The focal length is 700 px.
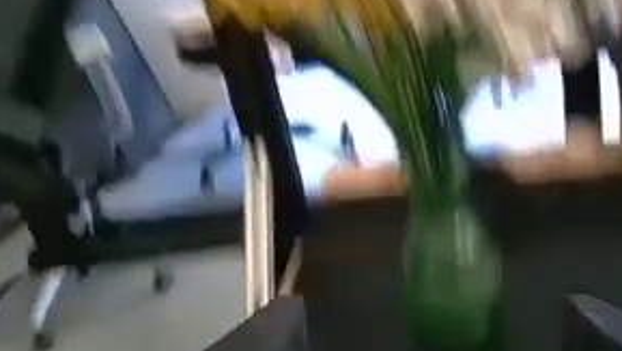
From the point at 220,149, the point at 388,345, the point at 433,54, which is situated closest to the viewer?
the point at 433,54

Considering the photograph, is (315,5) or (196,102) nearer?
(315,5)

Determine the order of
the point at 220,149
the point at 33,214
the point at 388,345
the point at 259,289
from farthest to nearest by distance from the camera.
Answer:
the point at 220,149 → the point at 33,214 → the point at 259,289 → the point at 388,345

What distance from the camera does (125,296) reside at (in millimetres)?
2295

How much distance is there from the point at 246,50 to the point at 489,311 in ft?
0.956

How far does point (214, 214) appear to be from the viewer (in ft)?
2.427

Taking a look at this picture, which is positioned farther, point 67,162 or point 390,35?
point 67,162

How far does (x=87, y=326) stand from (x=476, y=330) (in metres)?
1.912

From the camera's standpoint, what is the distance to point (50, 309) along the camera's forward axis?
2262 millimetres

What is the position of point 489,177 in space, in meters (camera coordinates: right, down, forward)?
(0.180, 0.002, 0.689)

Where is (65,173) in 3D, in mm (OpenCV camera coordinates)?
(-237, -1, 711)

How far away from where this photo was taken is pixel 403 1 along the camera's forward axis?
14.34 inches

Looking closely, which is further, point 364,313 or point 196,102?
point 196,102

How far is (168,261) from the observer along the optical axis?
2.332 ft

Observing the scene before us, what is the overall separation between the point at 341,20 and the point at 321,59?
1.38 inches

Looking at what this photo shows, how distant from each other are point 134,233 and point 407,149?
390mm

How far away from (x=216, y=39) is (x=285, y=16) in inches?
7.56

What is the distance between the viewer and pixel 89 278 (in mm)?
2453

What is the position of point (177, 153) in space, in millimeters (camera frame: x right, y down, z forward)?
(-598, -96, 3284)

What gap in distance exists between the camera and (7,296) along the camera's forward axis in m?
2.490

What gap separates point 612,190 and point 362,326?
0.897 feet

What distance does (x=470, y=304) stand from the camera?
0.478 metres

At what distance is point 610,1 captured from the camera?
359 mm
